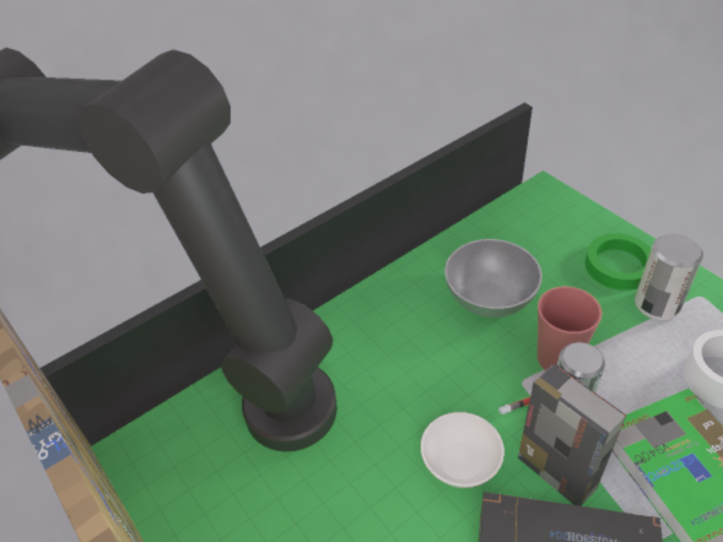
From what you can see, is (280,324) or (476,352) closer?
(280,324)

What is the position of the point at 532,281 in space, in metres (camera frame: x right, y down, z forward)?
(0.260, 0.016, 1.069)

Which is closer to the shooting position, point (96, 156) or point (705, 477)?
point (96, 156)

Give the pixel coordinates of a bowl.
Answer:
(492, 277)

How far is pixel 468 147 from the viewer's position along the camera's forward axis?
1204 millimetres

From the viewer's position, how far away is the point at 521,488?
2.870ft

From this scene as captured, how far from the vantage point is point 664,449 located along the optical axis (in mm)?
870

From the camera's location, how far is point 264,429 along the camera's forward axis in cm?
91.2

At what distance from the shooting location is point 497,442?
888 millimetres

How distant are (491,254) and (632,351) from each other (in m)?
0.25

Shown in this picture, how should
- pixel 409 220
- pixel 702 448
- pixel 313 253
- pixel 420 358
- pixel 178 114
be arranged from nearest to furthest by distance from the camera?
pixel 178 114 < pixel 702 448 < pixel 420 358 < pixel 313 253 < pixel 409 220

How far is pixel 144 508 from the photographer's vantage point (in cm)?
88.4

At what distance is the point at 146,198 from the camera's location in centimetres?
278.9

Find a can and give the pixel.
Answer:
(668,276)

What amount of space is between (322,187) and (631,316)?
185.5cm

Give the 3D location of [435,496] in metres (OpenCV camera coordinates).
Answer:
(0.092, 0.281, 0.874)

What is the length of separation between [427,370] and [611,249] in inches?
15.38

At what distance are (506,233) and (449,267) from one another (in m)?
0.17

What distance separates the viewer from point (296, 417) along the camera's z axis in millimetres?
918
